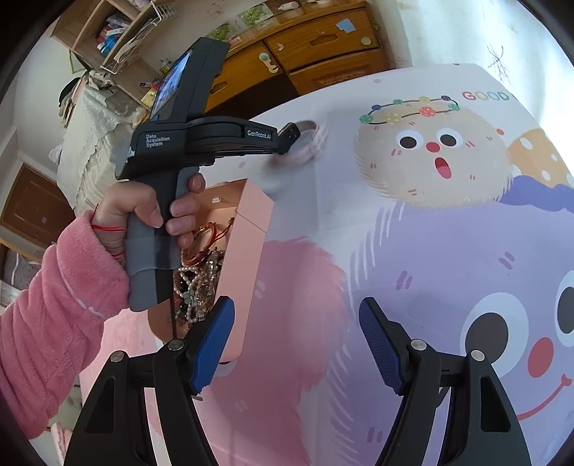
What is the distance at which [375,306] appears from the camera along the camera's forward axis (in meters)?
0.10

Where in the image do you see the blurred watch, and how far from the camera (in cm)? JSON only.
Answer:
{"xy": [310, 143], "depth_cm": 24.6}

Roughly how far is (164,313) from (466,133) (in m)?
0.41

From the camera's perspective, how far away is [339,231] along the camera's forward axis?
194 millimetres

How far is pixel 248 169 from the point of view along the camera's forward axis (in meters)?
0.28

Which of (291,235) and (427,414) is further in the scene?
(291,235)

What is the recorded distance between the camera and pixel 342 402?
14.3 cm

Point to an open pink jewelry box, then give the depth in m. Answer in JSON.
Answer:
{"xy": [248, 251], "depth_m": 0.206}

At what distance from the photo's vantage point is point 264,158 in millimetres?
274

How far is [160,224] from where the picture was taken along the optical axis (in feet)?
0.43

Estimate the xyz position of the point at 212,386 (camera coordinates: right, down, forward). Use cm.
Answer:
(-9.4, 15.5, 19.9)

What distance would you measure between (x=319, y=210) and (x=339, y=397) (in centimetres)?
16.8

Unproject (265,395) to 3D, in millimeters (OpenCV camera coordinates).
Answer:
(-30, 138, 172)

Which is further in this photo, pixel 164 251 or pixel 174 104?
pixel 164 251

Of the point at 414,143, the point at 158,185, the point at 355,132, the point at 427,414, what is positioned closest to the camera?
the point at 427,414

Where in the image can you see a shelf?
(114, 32)

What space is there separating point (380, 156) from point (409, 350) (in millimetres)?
188

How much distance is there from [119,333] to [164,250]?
405 mm

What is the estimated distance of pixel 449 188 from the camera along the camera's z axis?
0.16 meters

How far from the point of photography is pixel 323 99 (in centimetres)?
27.0
